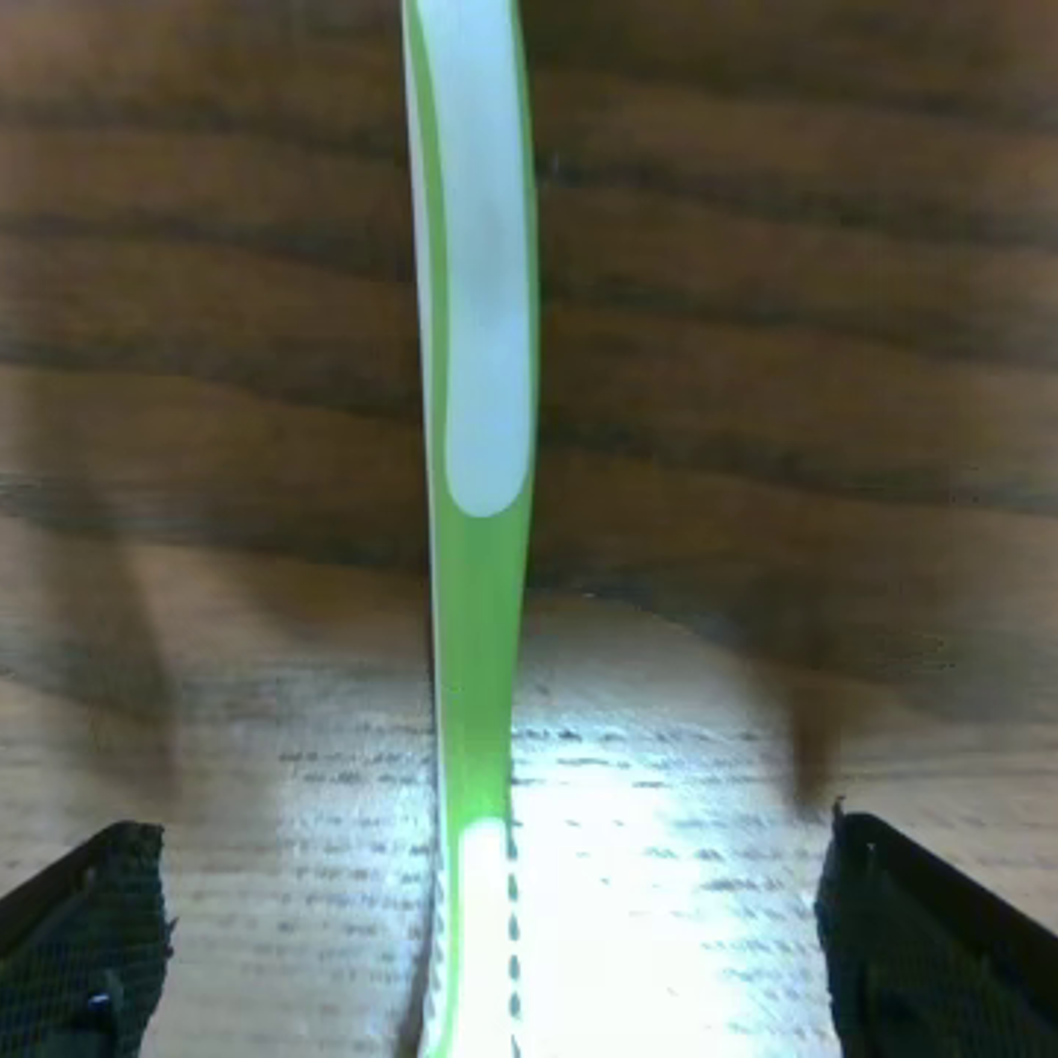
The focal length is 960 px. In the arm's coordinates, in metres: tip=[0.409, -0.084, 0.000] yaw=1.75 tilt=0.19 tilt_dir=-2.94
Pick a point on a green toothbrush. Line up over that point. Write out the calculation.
Green toothbrush: pixel (468, 107)
Going straight down, the gripper lands at: (462, 868)
Offset right in the image ≈ 0.000 m
Offset up in the image ≈ 0.070 m
Image right, in the arm's axes = (cos(yaw), sin(yaw)) = (cos(1.75), sin(1.75)) = (-0.178, 0.984)
Image up, in the arm's axes = (-sin(yaw), cos(yaw)) = (-0.984, -0.178)
Move = offset right * image right + offset up * image up = 0.000 * (-0.178, 0.984) + 0.070 * (-0.984, -0.178) = (-0.069, -0.012) m
Goal = tip + move = (0.409, -0.084) + (-0.069, -0.012) = (0.340, -0.096) m
Distance to move = sqrt((-0.069)^2 + (-0.012)^2) = 0.070 m
Lined up before moving (within 0.02 m)? 0.070 >= 0.02, so no
